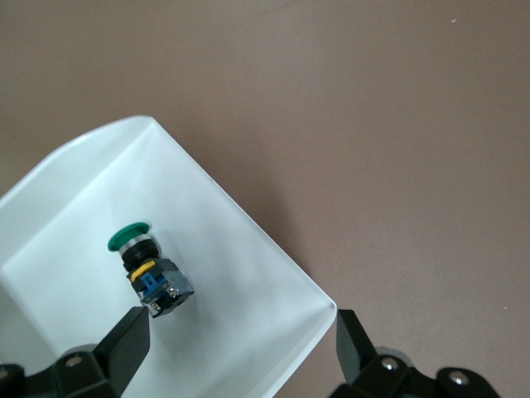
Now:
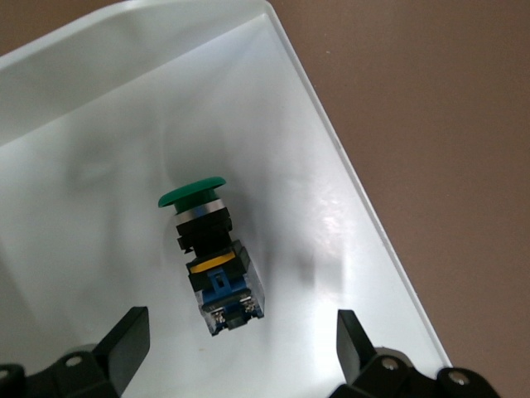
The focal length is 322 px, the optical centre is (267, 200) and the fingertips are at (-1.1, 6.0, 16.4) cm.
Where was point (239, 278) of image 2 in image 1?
[160, 276]
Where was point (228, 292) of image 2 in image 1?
[156, 286]
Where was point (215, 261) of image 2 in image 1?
[142, 269]
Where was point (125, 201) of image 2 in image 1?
[96, 258]
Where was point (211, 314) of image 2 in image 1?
[150, 304]
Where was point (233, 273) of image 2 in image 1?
[155, 273]
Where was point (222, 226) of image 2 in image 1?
[146, 249]
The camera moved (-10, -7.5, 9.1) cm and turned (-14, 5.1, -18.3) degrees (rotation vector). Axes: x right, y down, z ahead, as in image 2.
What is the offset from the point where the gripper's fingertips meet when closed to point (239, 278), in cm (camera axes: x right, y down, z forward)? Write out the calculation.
Match in image 1: (160, 276)
Lens distortion: small
With the camera's turn undone = (160, 276) rotated by (14, -5.1, 18.3) degrees = (123, 156)
Parallax in y = 156 − 278 = -122 px
Pixels from centre = 156 − 200 = -44 px
Depth = (focal length × move down − pixels from centre × move ahead) ÷ parallax = (322 × (-7.5) − (-44) × 9.1) ÷ (-122) = (-2415 − (-400.4)) ÷ (-122) = -2014.6 ÷ (-122) = 16.5 cm
Right of the camera = (x − centre x) × depth ÷ focal length = (239 − 267) × 16.5 ÷ 322 = -1.4 cm
Down from the camera = (y − centre y) × depth ÷ focal length = (278 − 200) × 16.5 ÷ 322 = 4.0 cm
Offset = (right, down, depth) − fingertips = (-1.4, 4.0, 16.5) − (-1.1, 6.0, 16.4) = (-0.3, -2.0, 0.1) cm
If I closed now, would that point be between the fingertips? no
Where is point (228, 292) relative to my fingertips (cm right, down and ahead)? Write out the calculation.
Match in image 1: (156, 286)
Lens distortion: small
With the camera's turn undone = (156, 286) rotated by (14, -5.1, 18.3) degrees = (116, 164)
Parallax in y = 164 − 292 = -128 px
Pixels from centre = 164 − 200 = -36 px
Depth = (focal length × move down − pixels from centre × move ahead) ÷ parallax = (322 × (-7.5) − (-36) × 9.1) ÷ (-128) = (-2415 − (-327.6)) ÷ (-128) = -2087.4 ÷ (-128) = 16.3 cm
Right of the camera = (x − centre x) × depth ÷ focal length = (228 − 267) × 16.3 ÷ 322 = -2.0 cm
Down from the camera = (y − centre y) × depth ÷ focal length = (292 − 200) × 16.3 ÷ 322 = 4.7 cm
Offset = (right, down, depth) − fingertips = (-2.0, 4.7, 16.3) − (-1.1, 6.0, 16.4) = (-0.9, -1.3, -0.1) cm
If I closed now, would that point be between the fingertips? maybe
